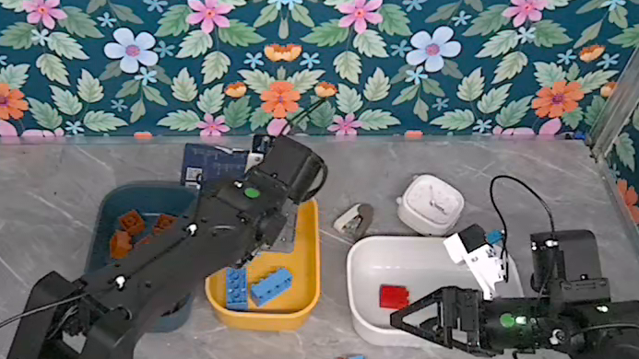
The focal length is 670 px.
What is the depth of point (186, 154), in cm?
117.7
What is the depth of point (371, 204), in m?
1.108
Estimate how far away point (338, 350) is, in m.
0.968
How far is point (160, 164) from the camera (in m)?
1.192
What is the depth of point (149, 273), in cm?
57.3
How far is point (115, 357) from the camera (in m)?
0.510
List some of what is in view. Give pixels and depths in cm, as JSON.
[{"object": "white round device", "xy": [430, 205], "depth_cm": 108.8}, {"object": "small grey clip", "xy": [354, 221], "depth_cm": 108.7}]
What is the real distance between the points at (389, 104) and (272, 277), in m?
0.408
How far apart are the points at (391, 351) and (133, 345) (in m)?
0.539
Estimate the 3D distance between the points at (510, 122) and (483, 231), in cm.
51.6
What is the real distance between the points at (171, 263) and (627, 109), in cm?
96.4
